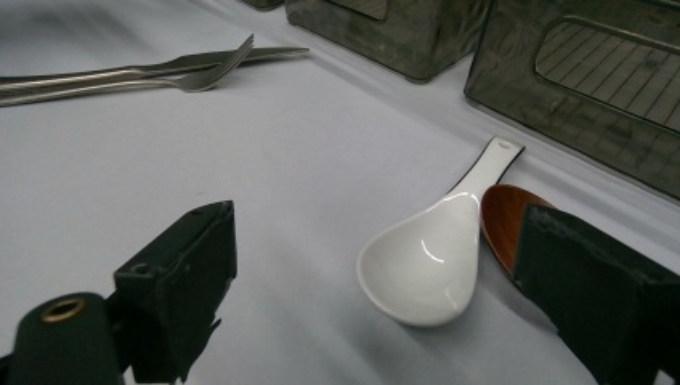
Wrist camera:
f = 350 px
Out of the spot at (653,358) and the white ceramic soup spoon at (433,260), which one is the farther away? white ceramic soup spoon at (433,260)
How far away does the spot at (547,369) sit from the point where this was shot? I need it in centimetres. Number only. 11.9
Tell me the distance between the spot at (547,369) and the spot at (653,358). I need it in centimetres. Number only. 6.8
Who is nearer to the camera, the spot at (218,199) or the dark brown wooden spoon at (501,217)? dark brown wooden spoon at (501,217)
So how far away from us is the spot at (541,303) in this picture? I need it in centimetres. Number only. 8.1
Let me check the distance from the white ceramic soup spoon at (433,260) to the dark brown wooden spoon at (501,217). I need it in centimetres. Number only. 3.5
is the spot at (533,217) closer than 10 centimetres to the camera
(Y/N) Y.
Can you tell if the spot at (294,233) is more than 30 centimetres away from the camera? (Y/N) N.
